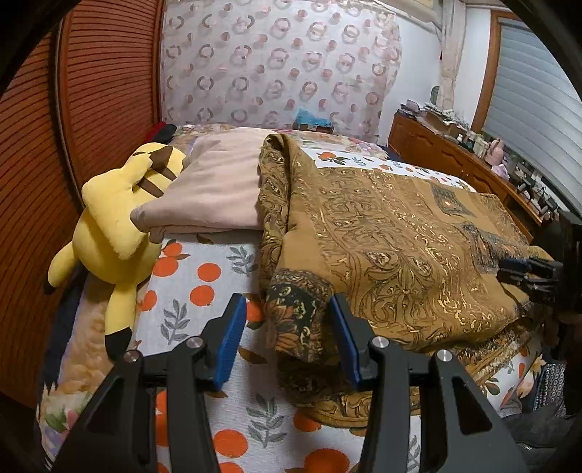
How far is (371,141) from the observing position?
209.4 centimetres

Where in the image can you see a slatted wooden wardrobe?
(73, 109)

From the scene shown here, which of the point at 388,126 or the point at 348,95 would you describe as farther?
the point at 388,126

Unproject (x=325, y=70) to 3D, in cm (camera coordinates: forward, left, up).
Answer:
(159.4, -33.9, 158.0)

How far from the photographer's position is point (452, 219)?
10.48 inches

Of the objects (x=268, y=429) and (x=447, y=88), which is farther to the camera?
(x=447, y=88)

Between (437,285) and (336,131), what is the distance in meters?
2.20

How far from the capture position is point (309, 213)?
202mm

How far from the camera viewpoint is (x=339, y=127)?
198.6 cm

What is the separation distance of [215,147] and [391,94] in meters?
2.32

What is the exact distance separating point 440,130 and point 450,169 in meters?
0.39

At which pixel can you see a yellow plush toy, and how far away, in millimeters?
(116, 226), 300 millimeters

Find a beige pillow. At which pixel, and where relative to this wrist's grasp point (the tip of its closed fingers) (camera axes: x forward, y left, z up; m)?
(215,189), offset (0.088, 0.076, 0.088)

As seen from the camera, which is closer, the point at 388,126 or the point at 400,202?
the point at 400,202

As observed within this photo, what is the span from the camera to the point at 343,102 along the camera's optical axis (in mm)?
1812

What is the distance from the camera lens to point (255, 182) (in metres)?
0.24

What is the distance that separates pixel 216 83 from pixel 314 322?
7.092ft

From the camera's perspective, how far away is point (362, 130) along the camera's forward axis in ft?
6.60

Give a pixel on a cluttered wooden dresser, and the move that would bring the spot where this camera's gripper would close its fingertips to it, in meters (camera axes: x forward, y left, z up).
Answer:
(455,153), offset (1.117, -1.260, 0.703)

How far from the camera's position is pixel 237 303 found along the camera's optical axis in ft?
0.35

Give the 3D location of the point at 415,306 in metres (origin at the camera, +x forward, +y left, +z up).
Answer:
(0.146, -0.097, -0.049)
